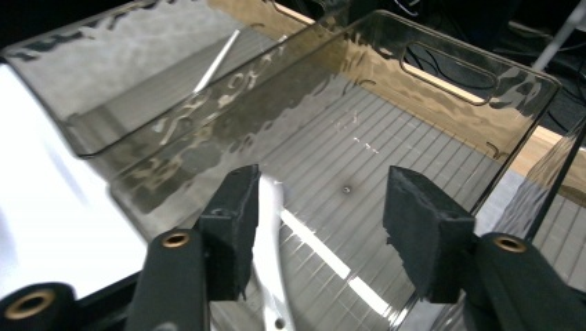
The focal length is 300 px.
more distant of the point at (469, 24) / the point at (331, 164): the point at (469, 24)
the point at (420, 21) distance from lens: 146.3 cm
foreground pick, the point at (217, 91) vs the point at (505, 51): the point at (217, 91)
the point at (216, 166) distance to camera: 24.3 cm
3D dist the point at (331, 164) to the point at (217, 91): 11.0 cm
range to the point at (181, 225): 23.0 cm
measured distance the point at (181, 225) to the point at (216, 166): 5.3 cm
